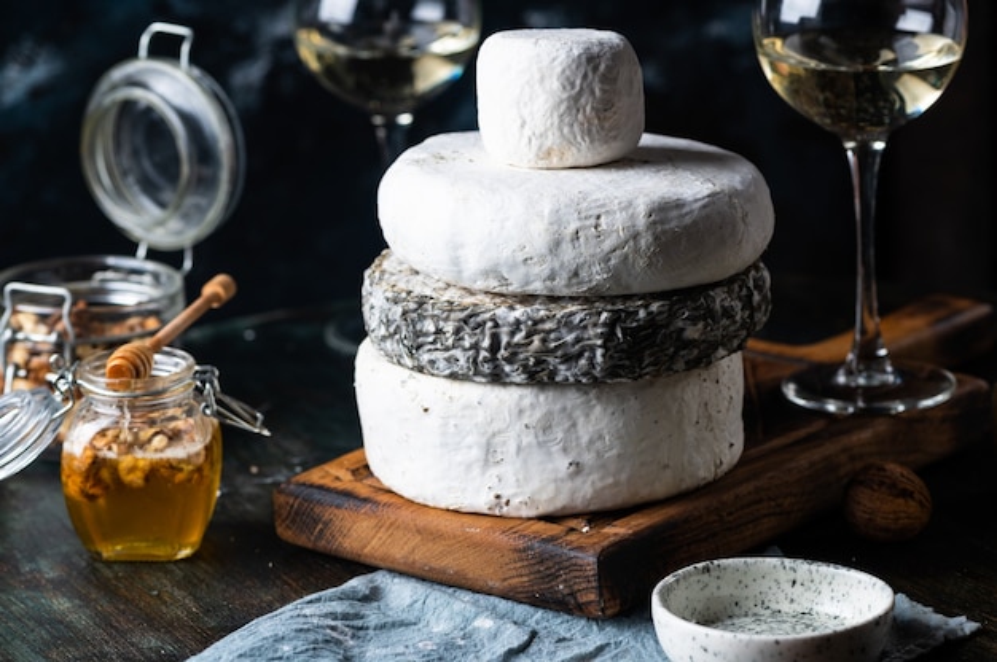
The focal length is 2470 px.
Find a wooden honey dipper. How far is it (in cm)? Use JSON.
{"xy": [148, 347], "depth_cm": 105.7}
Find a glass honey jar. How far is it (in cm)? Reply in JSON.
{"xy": [145, 457], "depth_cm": 102.8}
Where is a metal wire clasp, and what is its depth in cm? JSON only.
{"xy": [226, 403], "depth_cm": 108.0}
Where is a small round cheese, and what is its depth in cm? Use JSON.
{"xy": [556, 327], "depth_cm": 97.2}
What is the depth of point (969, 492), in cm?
108.6
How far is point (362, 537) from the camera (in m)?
1.022
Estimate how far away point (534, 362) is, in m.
0.975
